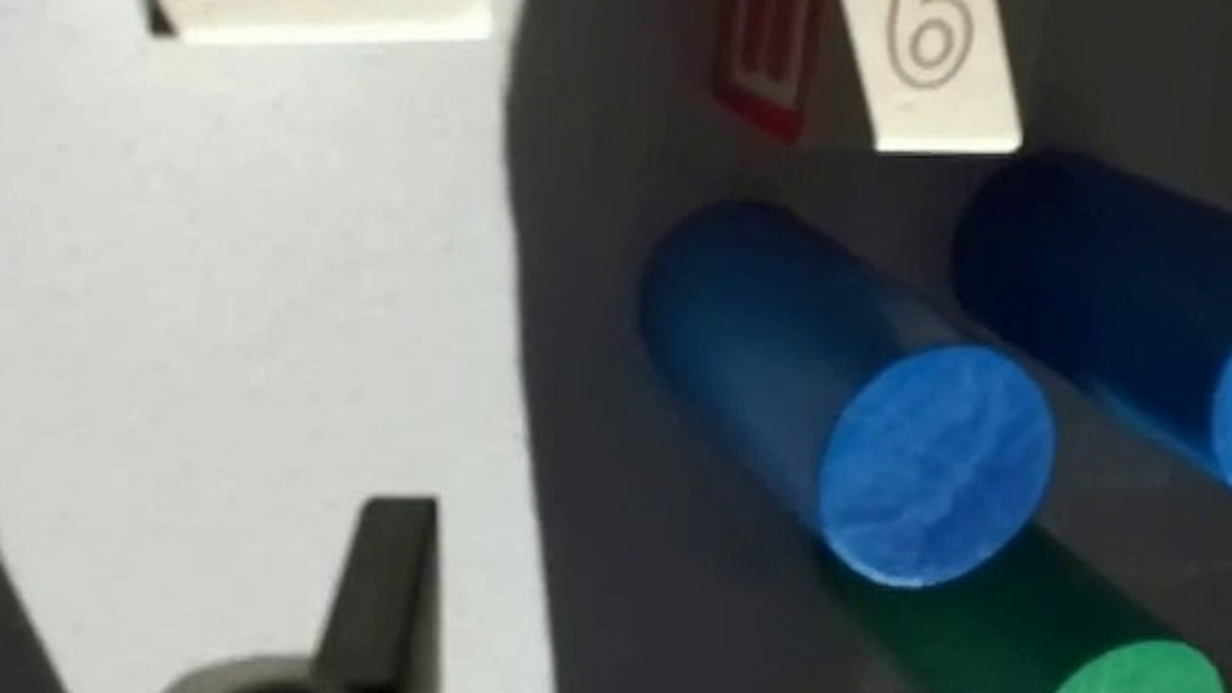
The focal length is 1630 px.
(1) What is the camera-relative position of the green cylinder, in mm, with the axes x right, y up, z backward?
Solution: (58, -30, -205)
